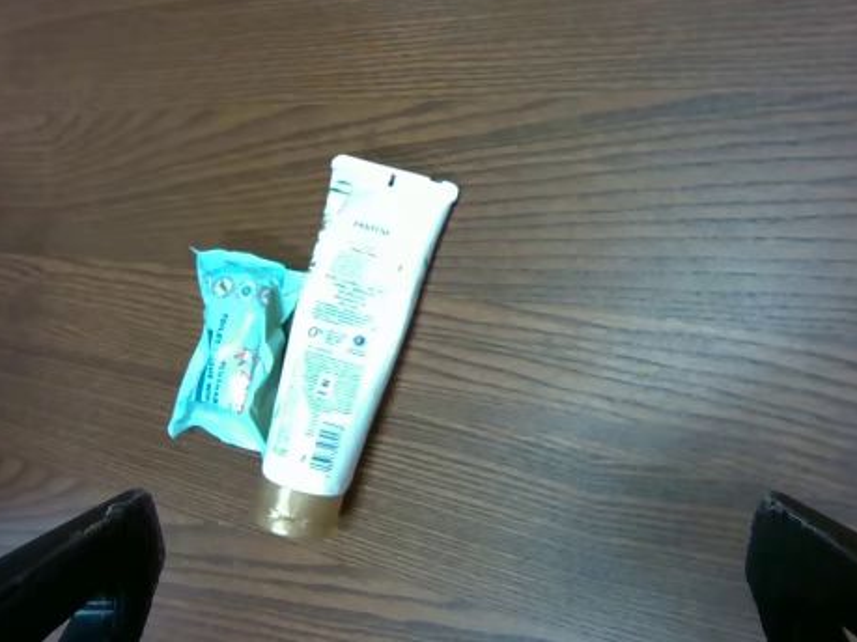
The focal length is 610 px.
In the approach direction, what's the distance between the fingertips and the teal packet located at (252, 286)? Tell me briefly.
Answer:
The teal packet located at (252, 286): 26.9 cm.
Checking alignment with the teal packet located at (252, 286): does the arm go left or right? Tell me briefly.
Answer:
I'm going with left.
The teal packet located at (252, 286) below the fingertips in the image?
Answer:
No.
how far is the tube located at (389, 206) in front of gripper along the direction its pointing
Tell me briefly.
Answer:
Approximately 26.9 cm.
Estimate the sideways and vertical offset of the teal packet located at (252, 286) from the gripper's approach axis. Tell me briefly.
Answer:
Shift 12.4 cm to the left and 7.3 cm down.
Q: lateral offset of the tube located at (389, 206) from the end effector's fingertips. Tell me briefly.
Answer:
Just about 3.8 cm to the left.
